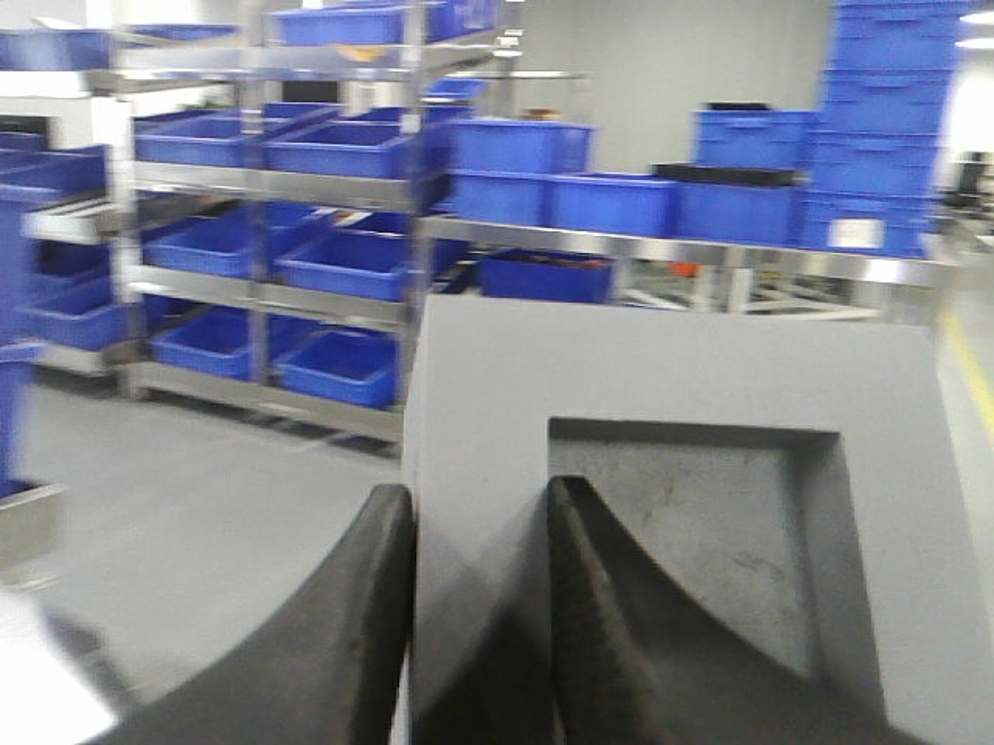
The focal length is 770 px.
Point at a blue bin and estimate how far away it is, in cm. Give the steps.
Location: (733, 138)
Opposite edges: (756, 112), (756, 168)
Apparent size = 168 - 112 = 56 px
True size ≈ 15.3 cm
Distance = focal length * true size / apparent size = 770 * 15.3 / 56 = 210.4 cm
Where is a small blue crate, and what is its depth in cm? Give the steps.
Location: (854, 162)
Opposite edges: (873, 193), (875, 136)
Apparent size = sqrt((875 - 873)^2 + (193 - 136)^2) = 57 px
True size ≈ 14.6 cm
Distance = focal length * true size / apparent size = 770 * 14.6 / 57 = 197.2 cm
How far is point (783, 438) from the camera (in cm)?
13.5
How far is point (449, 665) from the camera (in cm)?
10.7
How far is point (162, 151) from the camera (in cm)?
292.3
